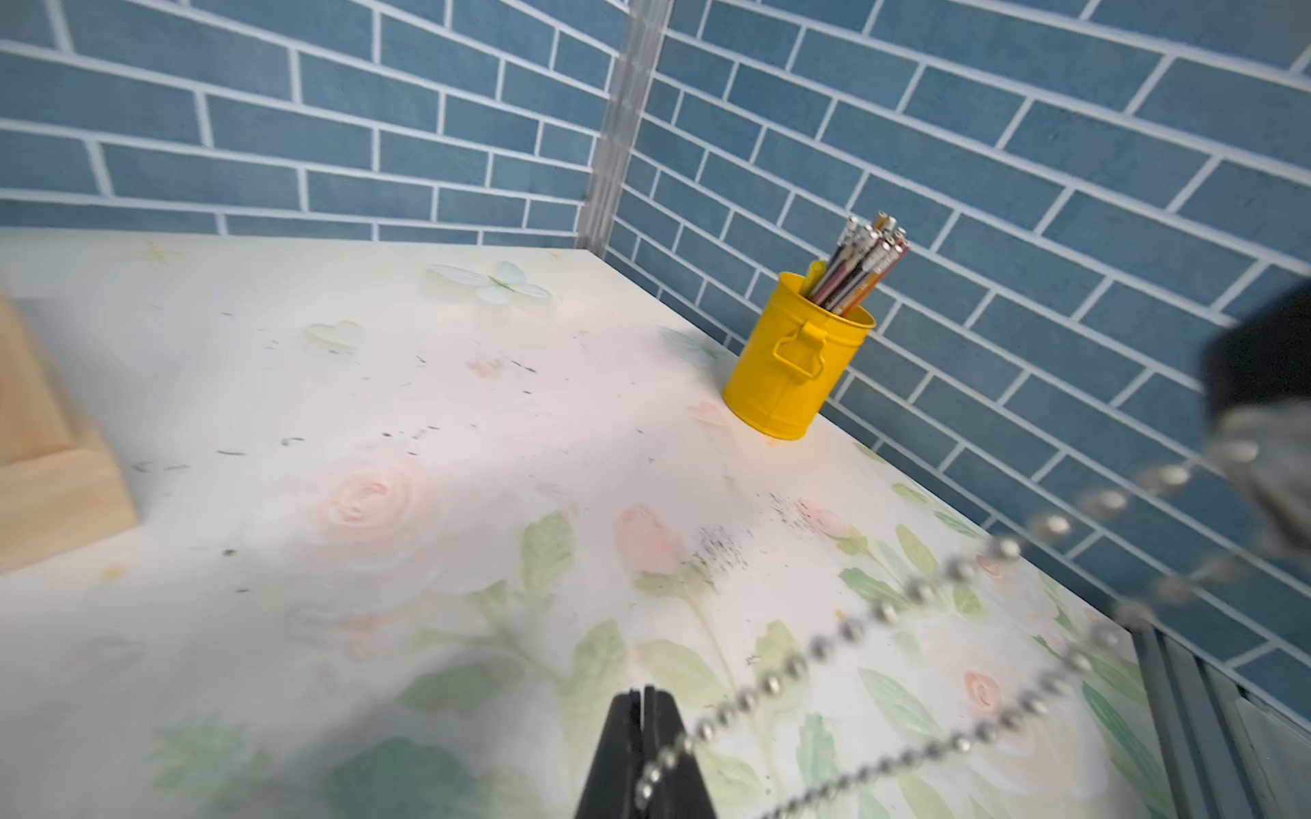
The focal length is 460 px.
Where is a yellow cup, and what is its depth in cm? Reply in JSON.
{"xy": [803, 342], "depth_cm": 37.4}
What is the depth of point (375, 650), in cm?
18.2
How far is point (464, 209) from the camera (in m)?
0.534
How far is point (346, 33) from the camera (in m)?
0.378
